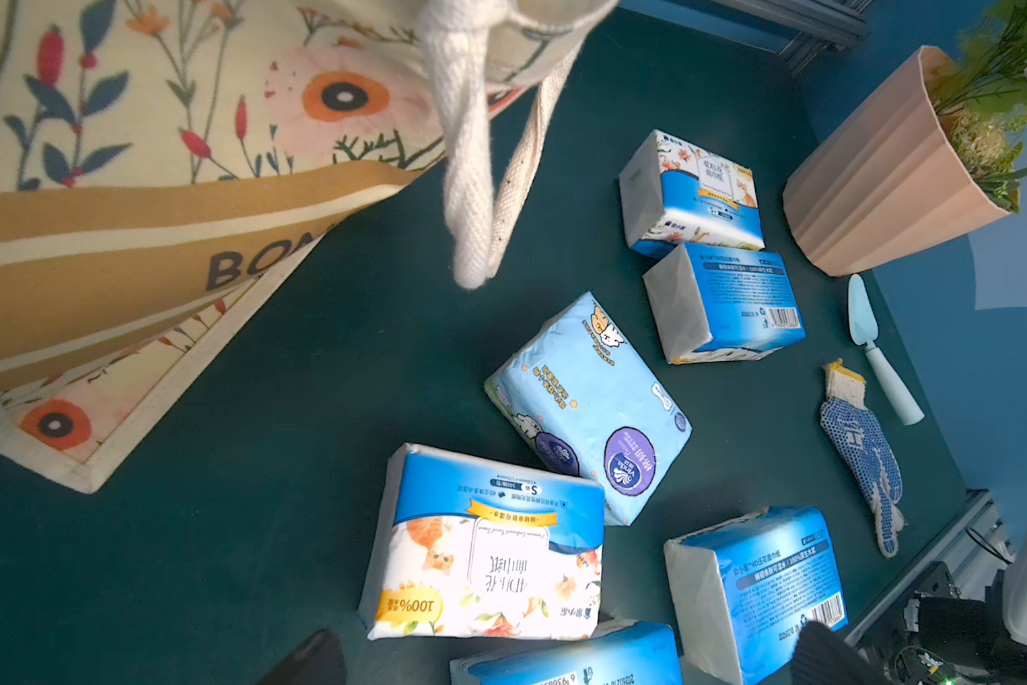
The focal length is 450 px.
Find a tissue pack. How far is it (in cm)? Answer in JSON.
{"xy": [764, 556], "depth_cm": 33.7}
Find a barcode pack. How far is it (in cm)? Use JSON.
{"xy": [724, 306], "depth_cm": 39.1}
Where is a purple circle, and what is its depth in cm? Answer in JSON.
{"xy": [630, 452], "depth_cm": 31.7}
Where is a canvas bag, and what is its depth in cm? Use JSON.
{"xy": [181, 99], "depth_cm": 11.3}
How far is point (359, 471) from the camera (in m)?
0.283
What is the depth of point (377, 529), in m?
0.263
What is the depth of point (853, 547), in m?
0.499
